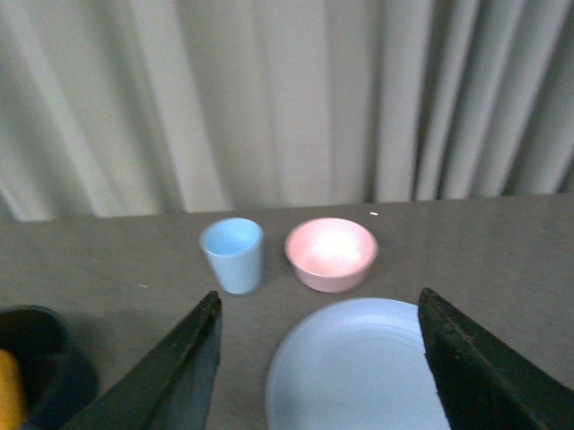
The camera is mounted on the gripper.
1. Find the distance between the spot at pixel (517,391) and the camera. (Unit: centimeters) Format: JSON
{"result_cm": 6.3}
2. What's the camera depth reading for the spot at pixel (398,238), in centimeters? Format: JSON
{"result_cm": 56.7}
3. Camera distance of the spot at pixel (166,63), in centimeters? Format: JSON
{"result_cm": 49.2}
4. hey which is further back, the spot at pixel (41,150) or the spot at pixel (137,309)
Format: JSON
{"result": "spot at pixel (41,150)"}
5. The spot at pixel (385,244) is how far from the camera, in centimeters? Format: JSON
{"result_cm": 55.7}
